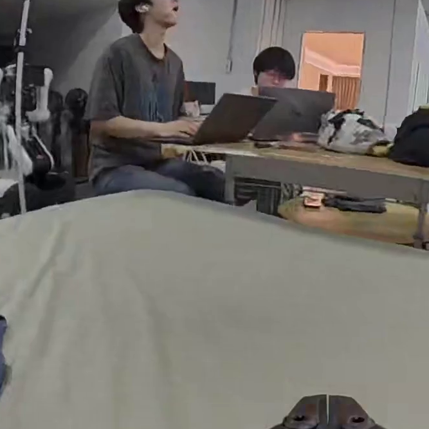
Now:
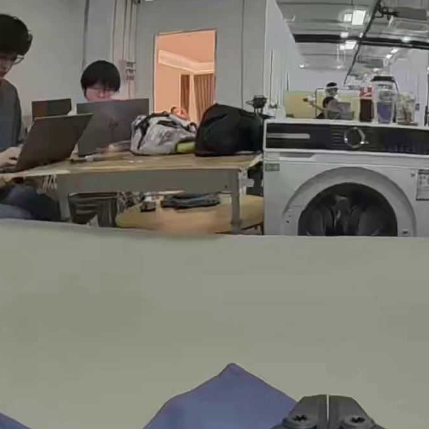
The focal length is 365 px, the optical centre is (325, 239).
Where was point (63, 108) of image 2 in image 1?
[205, 90]
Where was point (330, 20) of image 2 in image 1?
out of view
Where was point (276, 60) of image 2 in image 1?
[420, 71]
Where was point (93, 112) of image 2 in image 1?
[277, 98]
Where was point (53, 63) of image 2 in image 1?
[203, 45]
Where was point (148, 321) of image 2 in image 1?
[412, 348]
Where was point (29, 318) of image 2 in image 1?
[251, 322]
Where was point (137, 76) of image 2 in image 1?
hidden
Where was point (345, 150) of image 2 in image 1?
out of view
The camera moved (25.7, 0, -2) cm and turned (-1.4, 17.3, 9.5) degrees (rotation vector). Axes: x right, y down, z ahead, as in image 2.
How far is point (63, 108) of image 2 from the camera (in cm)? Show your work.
Match in image 1: (205, 90)
Lens distortion: too large to triangulate
Depth by eye ≈ 424.3 cm
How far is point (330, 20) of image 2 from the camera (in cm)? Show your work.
Match in image 1: out of view, so can't triangulate
Depth by eye ≈ 728.3 cm
